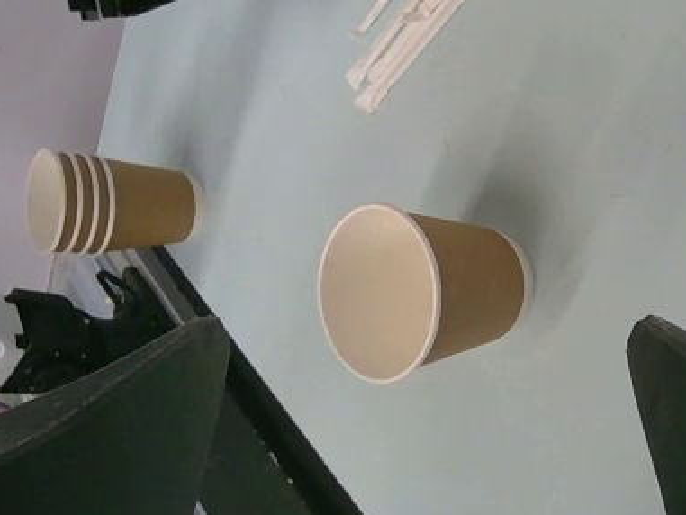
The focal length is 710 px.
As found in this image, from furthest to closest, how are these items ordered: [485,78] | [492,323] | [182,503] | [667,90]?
[485,78] > [492,323] > [667,90] > [182,503]

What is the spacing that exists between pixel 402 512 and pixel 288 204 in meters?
0.245

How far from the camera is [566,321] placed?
0.365m

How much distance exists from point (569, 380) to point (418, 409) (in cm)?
11.8

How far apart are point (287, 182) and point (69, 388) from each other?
46.2cm

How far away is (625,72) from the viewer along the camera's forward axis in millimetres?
335

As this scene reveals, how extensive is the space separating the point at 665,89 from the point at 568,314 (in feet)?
0.408

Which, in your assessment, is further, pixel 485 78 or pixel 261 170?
pixel 261 170

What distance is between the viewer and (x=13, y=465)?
0.266 ft

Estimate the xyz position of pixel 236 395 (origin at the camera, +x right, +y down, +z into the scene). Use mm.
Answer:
(-90, 120, 629)

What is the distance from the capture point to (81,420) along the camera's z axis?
0.314 feet

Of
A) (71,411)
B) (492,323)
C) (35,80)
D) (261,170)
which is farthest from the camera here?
(35,80)

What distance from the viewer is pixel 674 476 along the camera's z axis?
11.8 centimetres

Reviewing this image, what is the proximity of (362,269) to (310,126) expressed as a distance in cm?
19.4

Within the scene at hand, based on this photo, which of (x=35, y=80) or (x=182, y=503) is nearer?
(x=182, y=503)

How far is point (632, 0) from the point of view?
1.089 ft

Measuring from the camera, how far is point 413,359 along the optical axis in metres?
0.335

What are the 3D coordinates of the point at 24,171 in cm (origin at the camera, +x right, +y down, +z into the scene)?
(-37.9, -10.3, 89.3)

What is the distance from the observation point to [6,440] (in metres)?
0.089

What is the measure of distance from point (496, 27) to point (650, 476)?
0.258 metres

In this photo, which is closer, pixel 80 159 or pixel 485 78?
pixel 485 78

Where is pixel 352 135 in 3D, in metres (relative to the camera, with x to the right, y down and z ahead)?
(0.007, -0.086, 0.502)

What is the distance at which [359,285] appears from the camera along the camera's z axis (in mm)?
382
